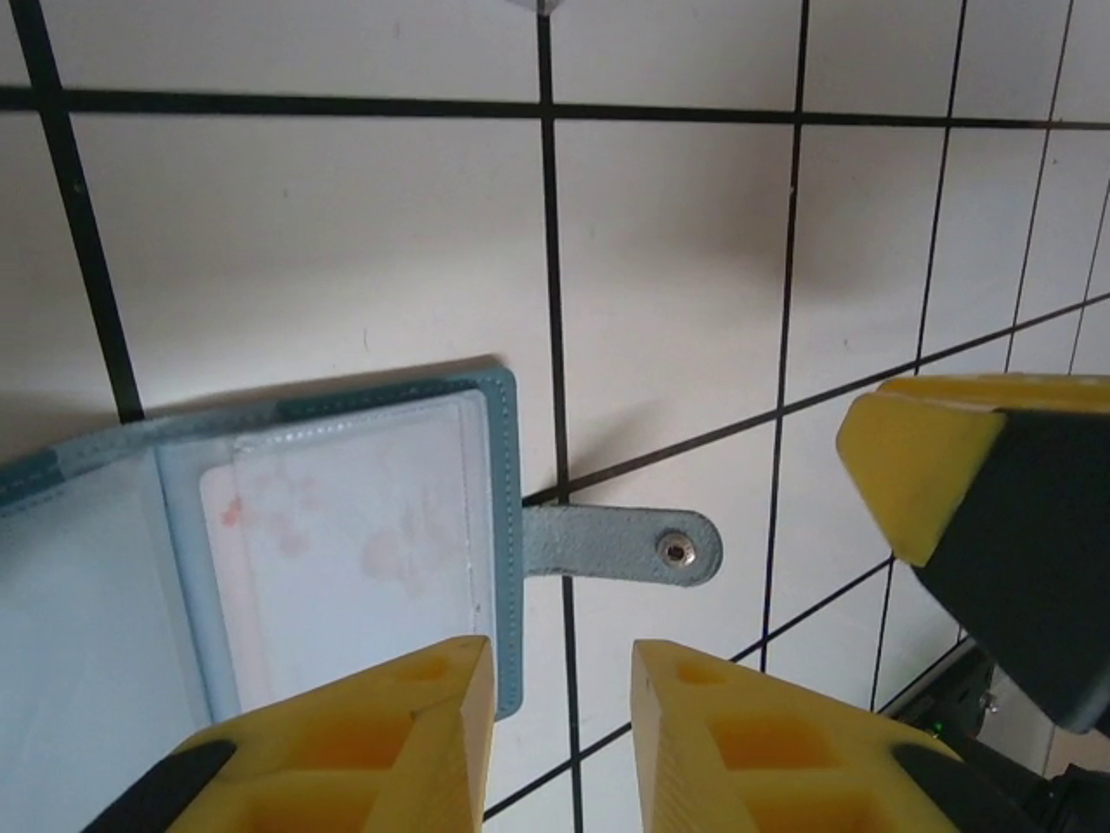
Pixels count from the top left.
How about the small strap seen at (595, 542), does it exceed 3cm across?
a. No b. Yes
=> a.
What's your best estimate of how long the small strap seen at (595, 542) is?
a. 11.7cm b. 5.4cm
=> b.
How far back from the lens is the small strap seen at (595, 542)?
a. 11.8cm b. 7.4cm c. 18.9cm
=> c.
